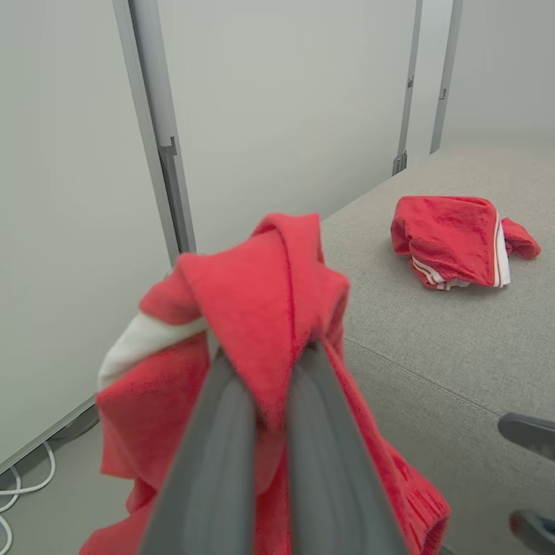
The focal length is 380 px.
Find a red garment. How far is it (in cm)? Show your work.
Location: (452, 236)
Edge pixels: (392, 243), (536, 243)
Apparent span = 536 − 392 = 144 px
Real span ≈ 19.1 cm
Depth = focal length × real span / apparent span = 380 × 19.1 / 144 = 50.4 cm
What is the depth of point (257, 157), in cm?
89.7
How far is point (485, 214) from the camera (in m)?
0.47
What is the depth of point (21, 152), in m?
0.51
